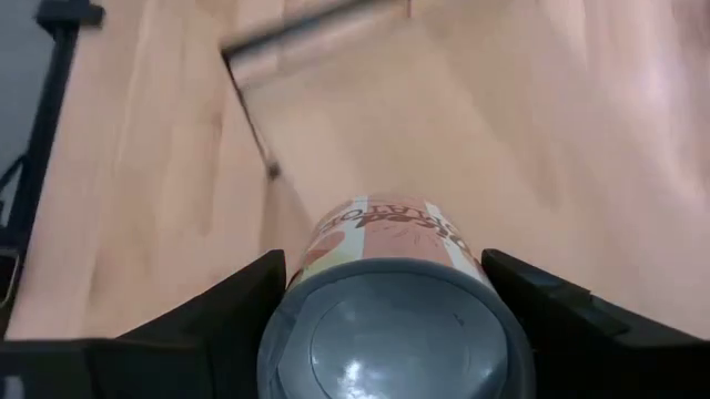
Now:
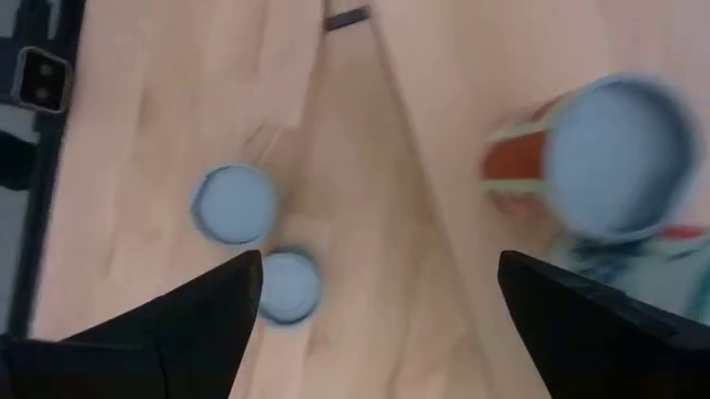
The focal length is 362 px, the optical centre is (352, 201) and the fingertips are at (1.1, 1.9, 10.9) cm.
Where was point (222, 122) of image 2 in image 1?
[177, 281]
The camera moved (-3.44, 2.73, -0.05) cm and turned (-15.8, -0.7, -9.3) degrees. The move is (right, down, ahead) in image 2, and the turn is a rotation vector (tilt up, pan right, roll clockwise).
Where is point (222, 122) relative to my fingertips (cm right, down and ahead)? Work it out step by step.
Same point in image 1: (177, 281)
Lens distortion: small
Without the rotation = (177, 281) rotated by (15.8, 0.7, 9.3) degrees = (182, 152)
Disparity in x = 182 − 222 = -40 px
Pixels from centre = 182 − 352 = -170 px
Depth = (focal length × move right − pixels from centre × move ahead) / disparity = (362 × (-3.44) − (-170) × (-0.05)) / (-40) = (-1245.28 − 8.5) / (-40) = -1253.78 / (-40) = 31.3 cm
Right of the camera = (x − centre x) × depth / focal length = (222 − 352) × 31.3 / 362 = -11.2 cm
Down from the camera = (y − centre y) × depth / focal length = (122 − 201) × 31.3 / 362 = -6.8 cm
Offset = (right, down, depth) − fingertips = (-11.2, -6.8, 31.3) − (1.1, 1.9, 10.9) = (-12.3, -8.7, 20.4) cm
If I closed now, would that point be between the fingertips? no
